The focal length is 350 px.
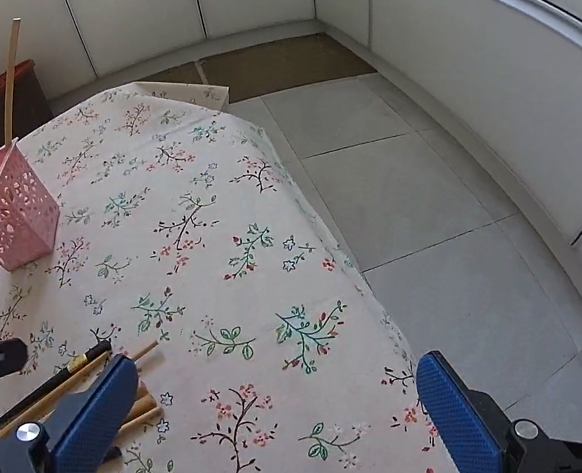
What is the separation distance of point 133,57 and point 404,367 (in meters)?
1.221

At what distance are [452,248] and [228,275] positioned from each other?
1.483ft

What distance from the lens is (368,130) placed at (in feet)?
2.528

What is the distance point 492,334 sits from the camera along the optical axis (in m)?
0.462

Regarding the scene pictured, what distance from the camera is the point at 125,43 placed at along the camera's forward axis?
939mm

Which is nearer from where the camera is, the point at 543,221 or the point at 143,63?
the point at 543,221

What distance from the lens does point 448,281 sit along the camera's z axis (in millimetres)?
525

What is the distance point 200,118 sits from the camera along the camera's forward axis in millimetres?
389

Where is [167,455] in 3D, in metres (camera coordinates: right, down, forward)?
(-0.077, 0.136, 0.175)

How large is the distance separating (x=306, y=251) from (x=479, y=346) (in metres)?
0.371

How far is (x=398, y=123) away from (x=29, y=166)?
2.492 ft

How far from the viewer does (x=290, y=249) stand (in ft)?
0.856

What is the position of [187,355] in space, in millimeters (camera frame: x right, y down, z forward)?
(-69, 79, 217)

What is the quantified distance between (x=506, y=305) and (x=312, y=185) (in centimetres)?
42.1

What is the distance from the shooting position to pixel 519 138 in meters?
0.502

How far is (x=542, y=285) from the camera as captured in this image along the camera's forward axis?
498 mm

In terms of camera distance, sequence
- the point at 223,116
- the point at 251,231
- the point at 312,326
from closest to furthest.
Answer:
the point at 312,326 < the point at 251,231 < the point at 223,116

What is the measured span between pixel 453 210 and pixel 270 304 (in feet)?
1.662

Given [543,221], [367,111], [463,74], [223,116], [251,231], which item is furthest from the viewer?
[367,111]

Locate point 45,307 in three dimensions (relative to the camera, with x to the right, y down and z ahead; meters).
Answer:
(-0.218, 0.059, 0.248)

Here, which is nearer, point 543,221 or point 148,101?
point 148,101

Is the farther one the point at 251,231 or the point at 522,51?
the point at 522,51

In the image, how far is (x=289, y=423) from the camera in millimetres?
185
